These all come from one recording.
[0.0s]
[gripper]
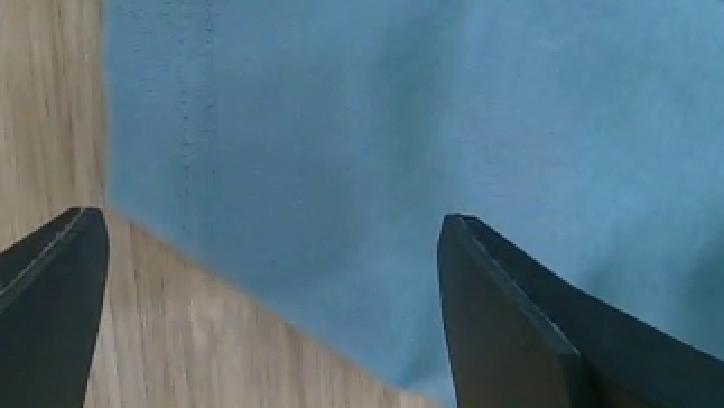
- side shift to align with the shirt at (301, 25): 7 mm to the right
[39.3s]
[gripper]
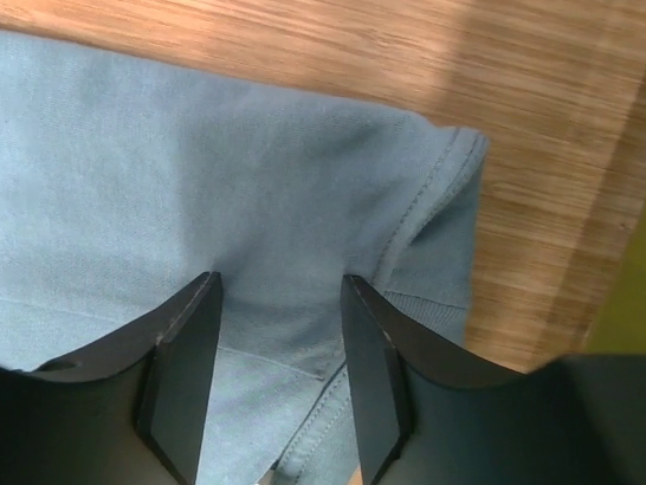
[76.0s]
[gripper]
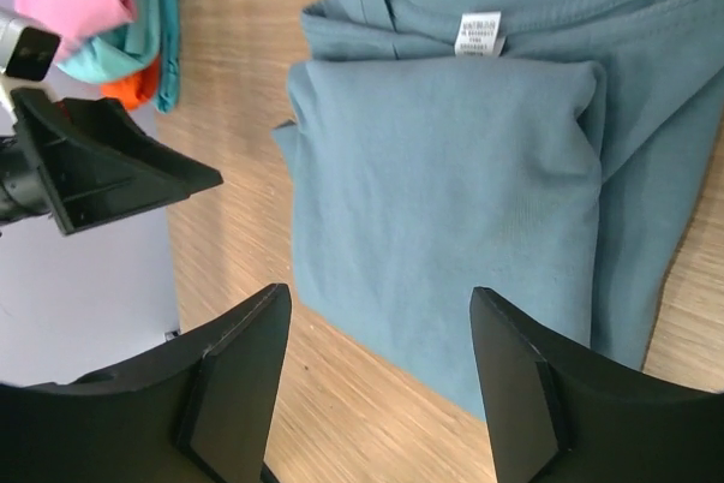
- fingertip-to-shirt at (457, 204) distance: 83 mm
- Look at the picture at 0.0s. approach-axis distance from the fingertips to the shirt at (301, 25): 58 mm
